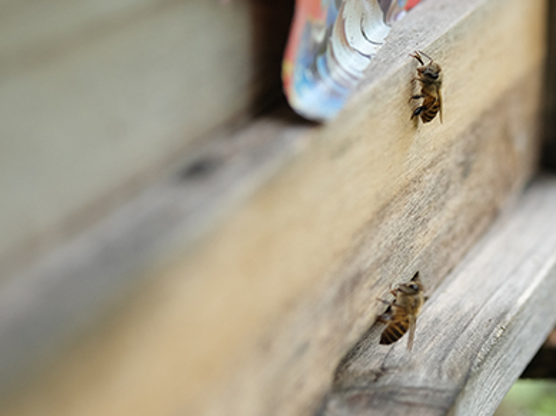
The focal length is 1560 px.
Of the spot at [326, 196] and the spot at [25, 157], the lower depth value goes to the spot at [25, 157].
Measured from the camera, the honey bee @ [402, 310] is 0.247m away.
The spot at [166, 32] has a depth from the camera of 0.205m.
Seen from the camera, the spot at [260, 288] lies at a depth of 0.212m.
